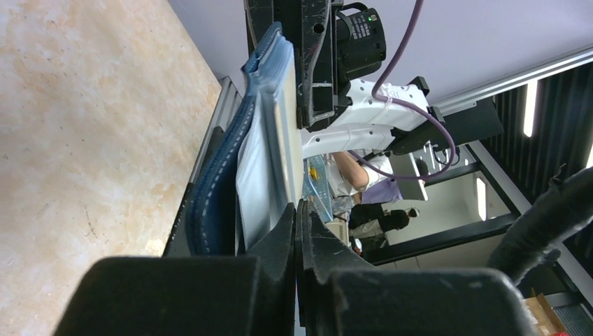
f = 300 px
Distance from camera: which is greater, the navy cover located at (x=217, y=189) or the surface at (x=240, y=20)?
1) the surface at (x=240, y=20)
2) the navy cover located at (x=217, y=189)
1
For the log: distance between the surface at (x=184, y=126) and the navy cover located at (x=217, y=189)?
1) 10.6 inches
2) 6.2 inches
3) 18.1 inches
3
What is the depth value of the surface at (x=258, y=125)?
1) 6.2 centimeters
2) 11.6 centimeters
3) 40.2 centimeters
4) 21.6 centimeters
2
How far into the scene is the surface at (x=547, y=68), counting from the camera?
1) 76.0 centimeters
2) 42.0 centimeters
1
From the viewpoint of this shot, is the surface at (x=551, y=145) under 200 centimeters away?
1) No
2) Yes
1
